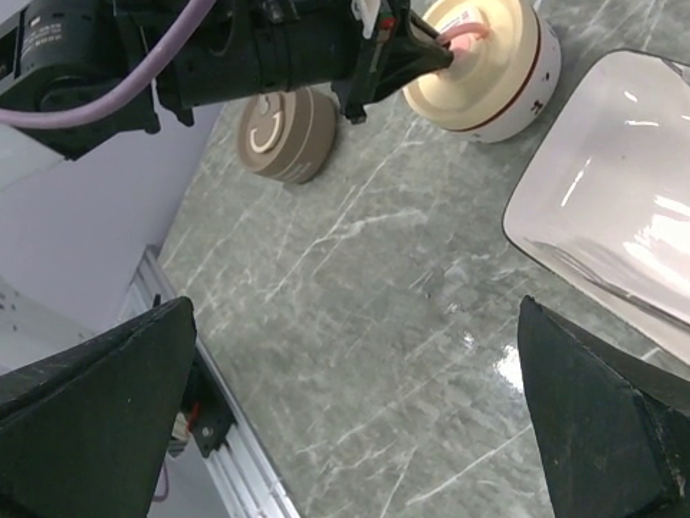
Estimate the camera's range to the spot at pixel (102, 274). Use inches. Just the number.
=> 37.1
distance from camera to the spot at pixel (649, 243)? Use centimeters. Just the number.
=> 35.3
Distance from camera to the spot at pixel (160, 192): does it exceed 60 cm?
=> yes
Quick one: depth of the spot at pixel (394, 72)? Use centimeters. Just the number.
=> 39.1
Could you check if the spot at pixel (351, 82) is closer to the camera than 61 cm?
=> yes
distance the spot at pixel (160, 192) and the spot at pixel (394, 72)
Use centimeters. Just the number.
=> 61.5
